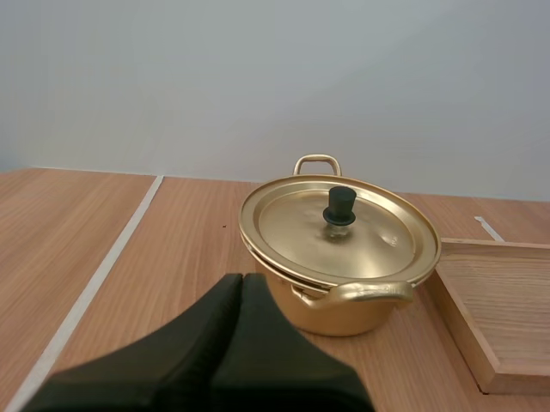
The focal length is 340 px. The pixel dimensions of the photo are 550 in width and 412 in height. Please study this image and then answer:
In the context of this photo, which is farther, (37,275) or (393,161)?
(393,161)

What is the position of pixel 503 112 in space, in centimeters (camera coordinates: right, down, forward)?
(29.7, -12.4, 44.2)

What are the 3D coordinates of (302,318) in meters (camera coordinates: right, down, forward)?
(0.016, 0.089, 0.260)

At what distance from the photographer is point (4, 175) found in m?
0.454

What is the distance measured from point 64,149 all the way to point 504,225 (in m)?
0.613

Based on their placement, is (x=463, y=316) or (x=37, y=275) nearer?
(x=463, y=316)

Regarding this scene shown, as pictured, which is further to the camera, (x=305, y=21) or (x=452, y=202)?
(x=452, y=202)

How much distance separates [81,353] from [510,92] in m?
0.544

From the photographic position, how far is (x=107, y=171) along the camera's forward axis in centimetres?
48.2

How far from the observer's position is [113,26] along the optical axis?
383 mm

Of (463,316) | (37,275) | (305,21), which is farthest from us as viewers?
(305,21)

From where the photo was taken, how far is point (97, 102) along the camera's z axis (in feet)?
1.411

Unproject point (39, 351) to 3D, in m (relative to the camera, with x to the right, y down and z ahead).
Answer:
(-0.175, 0.106, 0.240)

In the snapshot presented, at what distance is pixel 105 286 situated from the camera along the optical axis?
0.979 ft

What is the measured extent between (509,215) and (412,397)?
0.355 meters

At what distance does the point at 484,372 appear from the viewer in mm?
239

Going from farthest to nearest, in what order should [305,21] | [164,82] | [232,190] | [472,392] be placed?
1. [232,190]
2. [164,82]
3. [305,21]
4. [472,392]

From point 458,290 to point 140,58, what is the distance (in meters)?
0.437

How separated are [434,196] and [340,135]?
17.8 centimetres

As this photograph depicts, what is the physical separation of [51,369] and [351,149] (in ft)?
1.314

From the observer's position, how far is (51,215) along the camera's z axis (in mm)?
383

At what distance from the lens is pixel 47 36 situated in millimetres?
389

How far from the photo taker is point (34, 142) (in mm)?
457
